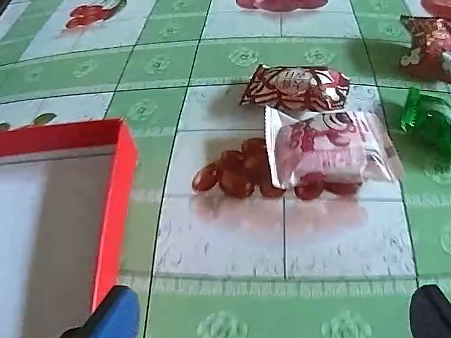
Operator: A horizontal line sweeps up the photo from the bottom edge. Which of the small red floral packet located at x=316, y=88 or the small red-white packet located at x=347, y=147 does it touch first?
Robot: the small red-white packet
Operator: Suppose a toy car drives from the small red floral packet located at x=316, y=88 straight to the photo's left side. Does it have to cross the middle of the photo?
Robot: yes
